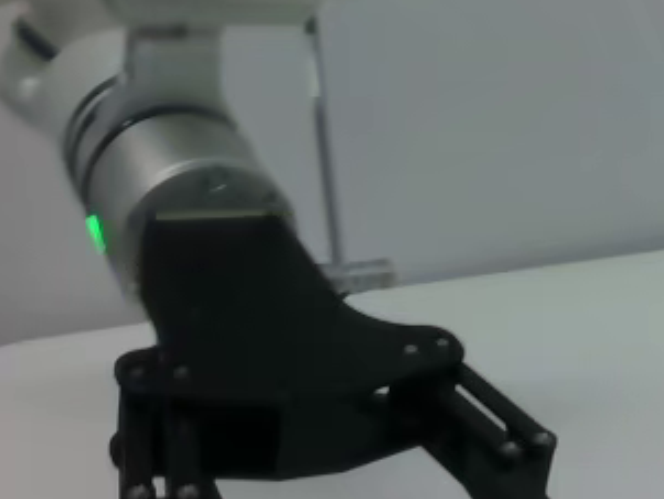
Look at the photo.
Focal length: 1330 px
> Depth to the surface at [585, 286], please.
Approx. 83.4 centimeters.
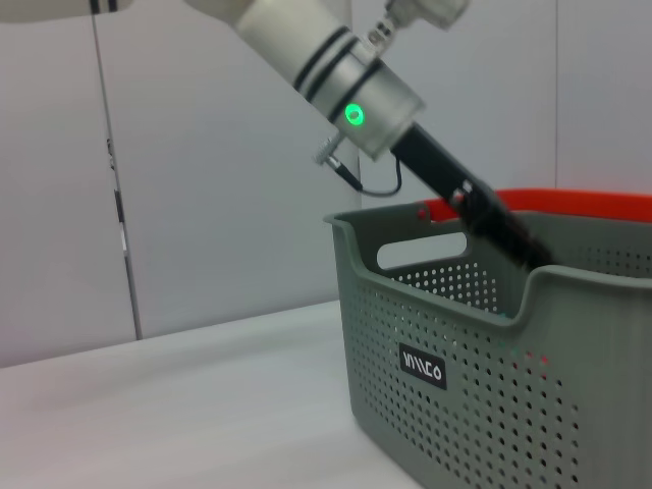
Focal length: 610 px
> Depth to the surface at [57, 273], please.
Approx. 84.9 centimeters.
